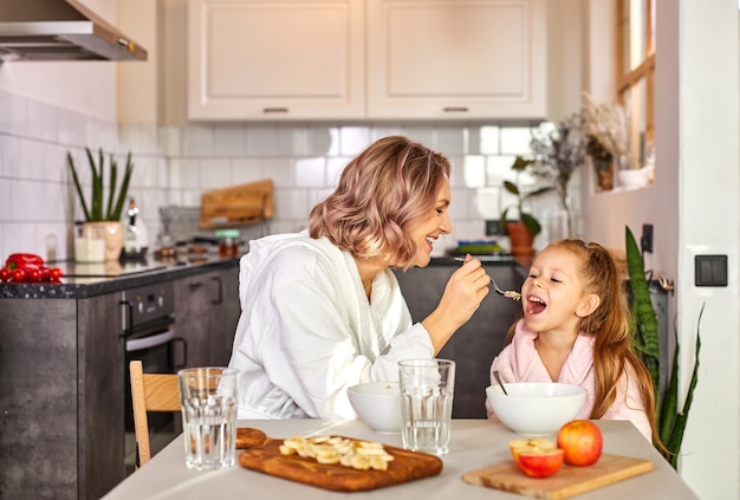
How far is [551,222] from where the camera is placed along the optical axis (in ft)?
18.6

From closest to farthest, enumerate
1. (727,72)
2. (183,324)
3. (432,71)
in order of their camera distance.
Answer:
1. (727,72)
2. (183,324)
3. (432,71)

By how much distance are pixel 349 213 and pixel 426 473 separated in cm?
96

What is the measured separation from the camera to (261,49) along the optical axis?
17.5 ft

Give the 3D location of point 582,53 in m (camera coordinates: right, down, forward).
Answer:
(1.14, -1.05, 5.50)

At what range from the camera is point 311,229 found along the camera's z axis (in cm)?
227

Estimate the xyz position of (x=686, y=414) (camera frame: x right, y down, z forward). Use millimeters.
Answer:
(886, 460, 2873)

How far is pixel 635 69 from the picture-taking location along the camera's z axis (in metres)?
4.48

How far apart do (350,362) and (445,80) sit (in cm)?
354

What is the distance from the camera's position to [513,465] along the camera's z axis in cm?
139

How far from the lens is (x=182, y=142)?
18.9 ft

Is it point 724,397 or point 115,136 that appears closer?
point 724,397

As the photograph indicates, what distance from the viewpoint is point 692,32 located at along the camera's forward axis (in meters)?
2.90

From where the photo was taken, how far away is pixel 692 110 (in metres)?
2.92

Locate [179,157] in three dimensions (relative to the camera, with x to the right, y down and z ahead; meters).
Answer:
(-1.08, -0.52, 5.78)

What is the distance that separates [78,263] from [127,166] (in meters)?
0.79

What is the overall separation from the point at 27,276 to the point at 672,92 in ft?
6.63

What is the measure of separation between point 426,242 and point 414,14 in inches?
126

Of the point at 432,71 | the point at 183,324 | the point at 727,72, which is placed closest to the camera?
the point at 727,72

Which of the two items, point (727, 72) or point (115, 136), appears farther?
point (115, 136)

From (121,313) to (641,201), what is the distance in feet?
6.01

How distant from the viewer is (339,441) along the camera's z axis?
142cm
